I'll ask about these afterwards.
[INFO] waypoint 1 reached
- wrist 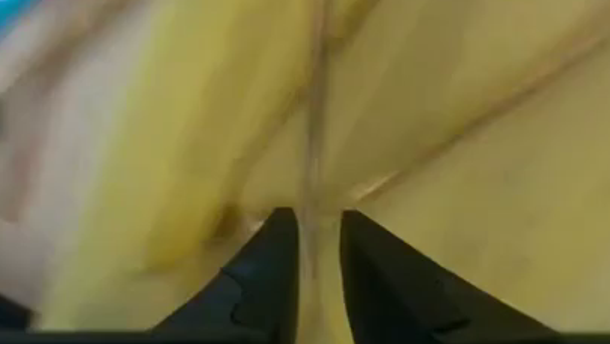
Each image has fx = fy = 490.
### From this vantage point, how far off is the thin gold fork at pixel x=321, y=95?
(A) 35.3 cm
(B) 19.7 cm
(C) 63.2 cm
B

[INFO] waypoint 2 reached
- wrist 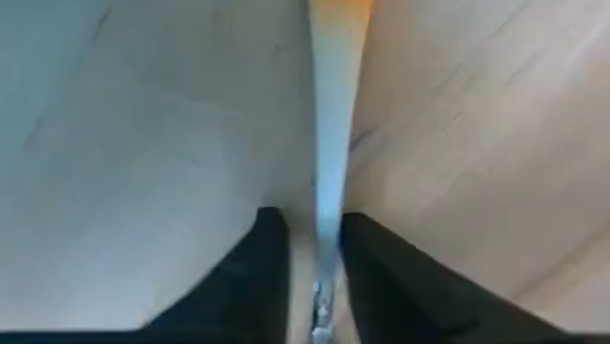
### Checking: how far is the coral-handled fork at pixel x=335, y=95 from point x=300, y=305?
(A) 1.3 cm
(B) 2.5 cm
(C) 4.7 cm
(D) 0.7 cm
C

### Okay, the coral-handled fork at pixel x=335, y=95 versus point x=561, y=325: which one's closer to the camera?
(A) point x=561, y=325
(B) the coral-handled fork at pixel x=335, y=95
B

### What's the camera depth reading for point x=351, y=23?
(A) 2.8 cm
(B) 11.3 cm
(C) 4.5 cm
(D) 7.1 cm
D

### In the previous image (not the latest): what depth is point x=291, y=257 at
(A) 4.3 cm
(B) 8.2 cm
B

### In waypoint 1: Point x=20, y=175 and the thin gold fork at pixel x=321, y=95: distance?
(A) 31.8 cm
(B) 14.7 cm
B

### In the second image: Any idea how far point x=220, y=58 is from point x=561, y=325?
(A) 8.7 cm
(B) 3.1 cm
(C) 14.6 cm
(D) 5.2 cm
A

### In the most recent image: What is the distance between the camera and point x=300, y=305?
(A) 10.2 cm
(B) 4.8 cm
A

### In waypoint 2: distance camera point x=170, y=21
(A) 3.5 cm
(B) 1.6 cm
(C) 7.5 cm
C

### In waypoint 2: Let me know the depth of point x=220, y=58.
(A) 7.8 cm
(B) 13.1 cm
A

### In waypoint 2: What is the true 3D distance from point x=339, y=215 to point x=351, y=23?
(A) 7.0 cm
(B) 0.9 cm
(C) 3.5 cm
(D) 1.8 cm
C

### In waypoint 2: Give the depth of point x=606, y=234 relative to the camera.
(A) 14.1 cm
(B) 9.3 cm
B

